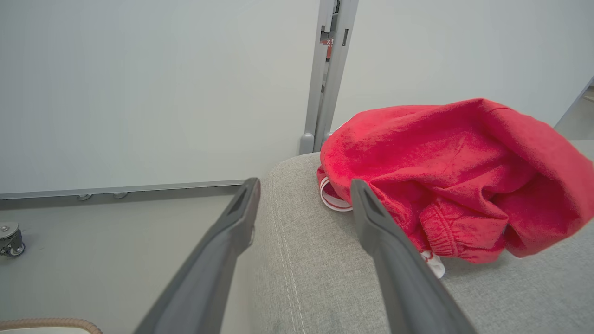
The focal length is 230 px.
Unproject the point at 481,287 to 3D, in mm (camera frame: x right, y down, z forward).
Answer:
(158, 104, 189)

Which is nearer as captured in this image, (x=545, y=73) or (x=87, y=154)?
(x=87, y=154)

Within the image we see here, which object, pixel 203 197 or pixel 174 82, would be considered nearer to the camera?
pixel 174 82

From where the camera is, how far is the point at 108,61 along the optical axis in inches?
17.41

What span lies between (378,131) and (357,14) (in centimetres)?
40.0

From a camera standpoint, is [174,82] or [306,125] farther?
[306,125]

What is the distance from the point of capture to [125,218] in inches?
24.97

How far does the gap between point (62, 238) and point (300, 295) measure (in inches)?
28.06

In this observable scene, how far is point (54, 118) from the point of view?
18.89 inches

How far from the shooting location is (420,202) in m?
0.193

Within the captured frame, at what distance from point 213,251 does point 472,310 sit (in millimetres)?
214

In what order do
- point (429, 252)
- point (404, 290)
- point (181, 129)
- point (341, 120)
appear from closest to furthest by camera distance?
point (404, 290) → point (429, 252) → point (181, 129) → point (341, 120)

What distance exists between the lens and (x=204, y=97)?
1.732ft

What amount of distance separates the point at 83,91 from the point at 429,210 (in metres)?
0.657

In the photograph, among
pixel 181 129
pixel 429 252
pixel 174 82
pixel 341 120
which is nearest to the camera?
pixel 429 252

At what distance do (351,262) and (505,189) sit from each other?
137 millimetres

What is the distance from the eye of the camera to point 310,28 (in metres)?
0.488

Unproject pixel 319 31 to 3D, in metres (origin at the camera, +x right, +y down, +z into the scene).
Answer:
(0.048, -0.298, 0.496)

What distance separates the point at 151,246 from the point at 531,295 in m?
0.702

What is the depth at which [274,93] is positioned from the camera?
557mm

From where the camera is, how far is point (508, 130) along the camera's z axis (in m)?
0.155

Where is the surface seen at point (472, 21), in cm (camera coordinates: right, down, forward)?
(42.8, -35.6, 53.4)

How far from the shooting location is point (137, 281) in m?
0.504
